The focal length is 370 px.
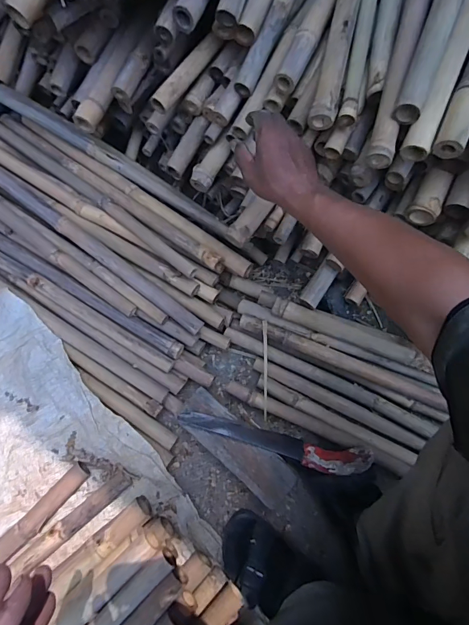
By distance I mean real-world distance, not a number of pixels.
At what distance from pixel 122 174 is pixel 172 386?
0.433 metres

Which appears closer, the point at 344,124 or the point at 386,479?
the point at 344,124

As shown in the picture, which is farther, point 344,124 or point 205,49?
point 205,49

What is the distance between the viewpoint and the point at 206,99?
2.156ft

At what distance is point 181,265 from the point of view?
2.147 ft

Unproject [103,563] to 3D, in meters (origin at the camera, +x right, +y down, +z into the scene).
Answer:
(-0.209, 0.401, 0.590)

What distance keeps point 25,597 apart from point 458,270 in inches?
15.30

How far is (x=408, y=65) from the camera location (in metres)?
0.478

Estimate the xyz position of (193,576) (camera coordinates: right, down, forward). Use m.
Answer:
(-0.070, 0.451, 0.630)

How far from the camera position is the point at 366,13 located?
21.55 inches

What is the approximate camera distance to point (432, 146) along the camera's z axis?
46.6 cm

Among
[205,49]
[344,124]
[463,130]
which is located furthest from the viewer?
[205,49]

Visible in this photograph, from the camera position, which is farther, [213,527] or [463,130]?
[213,527]

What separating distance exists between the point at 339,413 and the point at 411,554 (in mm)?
265

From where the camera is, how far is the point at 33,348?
0.712 m

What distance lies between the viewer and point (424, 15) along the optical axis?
492 mm

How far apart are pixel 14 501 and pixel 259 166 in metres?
0.738

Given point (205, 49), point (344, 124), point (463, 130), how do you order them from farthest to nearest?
point (205, 49), point (344, 124), point (463, 130)

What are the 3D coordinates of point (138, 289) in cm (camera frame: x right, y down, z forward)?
(-17.9, -4.3, 69.0)

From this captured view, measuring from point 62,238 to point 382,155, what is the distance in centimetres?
58.0

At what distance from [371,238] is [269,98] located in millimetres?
359

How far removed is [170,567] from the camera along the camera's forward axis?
0.544 metres

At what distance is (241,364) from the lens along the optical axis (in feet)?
2.535
